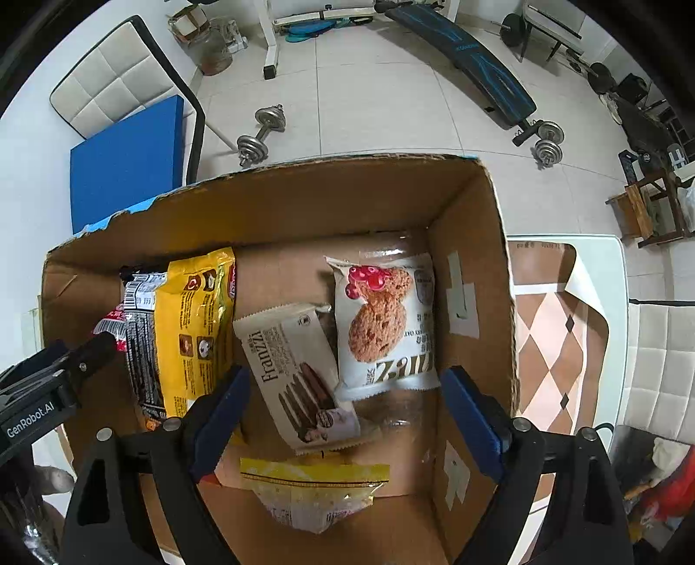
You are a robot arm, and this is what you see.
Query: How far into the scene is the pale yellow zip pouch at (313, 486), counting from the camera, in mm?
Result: Somewhere near 129 mm.
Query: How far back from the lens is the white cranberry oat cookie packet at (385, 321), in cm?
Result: 16.5 cm or so.
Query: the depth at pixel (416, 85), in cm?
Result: Roughly 94.8 cm.
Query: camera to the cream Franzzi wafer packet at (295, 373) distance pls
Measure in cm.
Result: Maybe 17.2 cm.
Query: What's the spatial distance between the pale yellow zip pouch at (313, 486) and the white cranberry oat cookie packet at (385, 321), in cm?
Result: Looks like 11.2 cm.
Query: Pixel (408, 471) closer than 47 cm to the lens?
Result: Yes.
